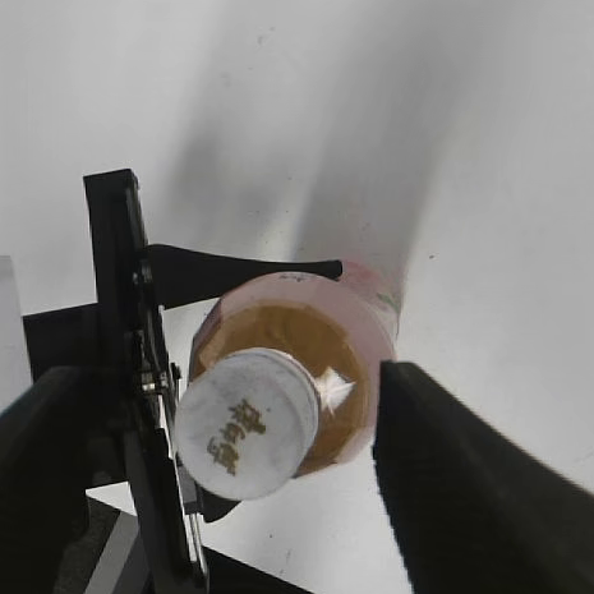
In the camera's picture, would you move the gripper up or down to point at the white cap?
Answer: down
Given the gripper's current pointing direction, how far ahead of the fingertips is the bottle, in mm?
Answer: 12
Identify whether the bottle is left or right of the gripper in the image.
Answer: right
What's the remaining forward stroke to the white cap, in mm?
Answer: 11
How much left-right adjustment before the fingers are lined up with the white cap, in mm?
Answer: right by 3
